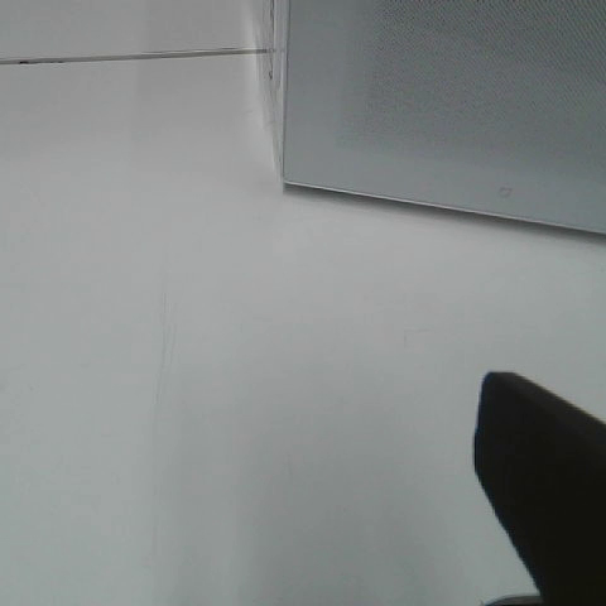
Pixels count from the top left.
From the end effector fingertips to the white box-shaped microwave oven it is 37.7 centimeters.
